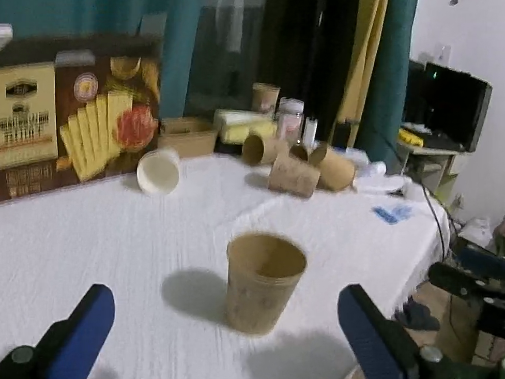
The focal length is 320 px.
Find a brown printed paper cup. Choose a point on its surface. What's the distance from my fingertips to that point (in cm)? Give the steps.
Where the fingertips would meet: at (223, 283), depth: about 13.1 cm
Brown printed paper cup: at (267, 267), depth: about 31.3 cm
Forward = object depth - fingertip depth = 31.3 - 13.1 = 18.2 cm
Right of the fingertips: about 4.4 cm
Down from the fingertips: about 3.2 cm
Straight-line distance = sqrt(forward^2 + right^2 + down^2) = sqrt(18.2^2 + 4.4^2 + 3.2^2) = 19.0 cm
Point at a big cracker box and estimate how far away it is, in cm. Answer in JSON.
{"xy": [66, 110], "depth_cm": 44.6}
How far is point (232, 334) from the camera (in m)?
0.293
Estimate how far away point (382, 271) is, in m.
0.403
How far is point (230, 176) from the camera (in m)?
0.625
